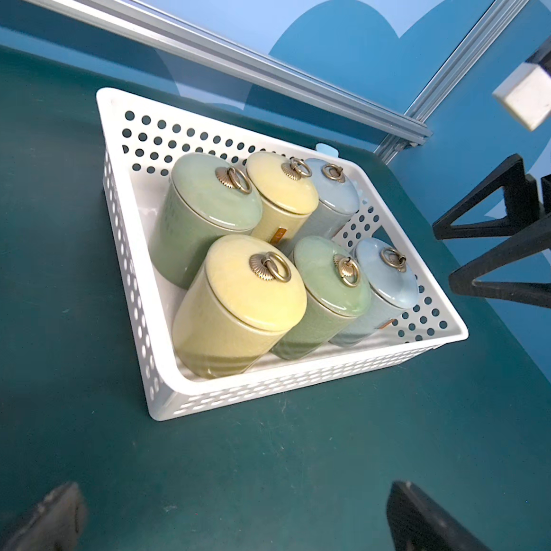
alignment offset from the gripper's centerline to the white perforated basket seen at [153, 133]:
Left by 0.079 metres and up by 0.090 metres.
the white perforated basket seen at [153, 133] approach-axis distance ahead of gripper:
0.275 metres.
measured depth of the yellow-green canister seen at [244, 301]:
0.198 metres.
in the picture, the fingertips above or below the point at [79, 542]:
Above.
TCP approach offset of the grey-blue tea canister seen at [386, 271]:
0.204 metres.
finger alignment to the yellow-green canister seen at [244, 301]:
Right by 0.005 metres and up by 0.002 metres.
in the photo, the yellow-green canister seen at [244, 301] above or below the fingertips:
Above.
